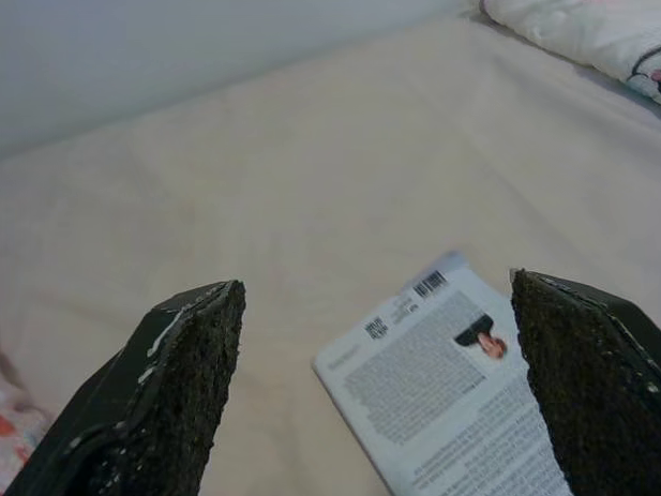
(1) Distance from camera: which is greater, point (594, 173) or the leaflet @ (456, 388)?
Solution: It would be point (594, 173).
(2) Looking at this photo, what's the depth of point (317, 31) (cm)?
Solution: 81.2 centimetres or so.
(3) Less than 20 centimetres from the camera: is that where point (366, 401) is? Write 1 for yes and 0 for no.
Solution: 0
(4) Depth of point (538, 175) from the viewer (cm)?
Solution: 41.9 centimetres, roughly.
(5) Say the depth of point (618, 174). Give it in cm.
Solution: Looks like 39.0 centimetres.
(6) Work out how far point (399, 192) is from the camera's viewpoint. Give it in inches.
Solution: Maybe 18.1 inches.
